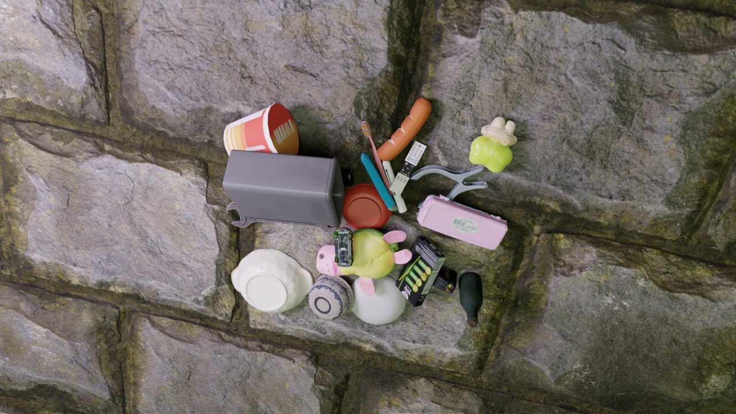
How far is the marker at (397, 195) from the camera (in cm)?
119.6
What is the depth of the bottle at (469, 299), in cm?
120.3
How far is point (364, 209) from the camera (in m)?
1.206
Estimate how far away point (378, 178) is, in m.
1.181
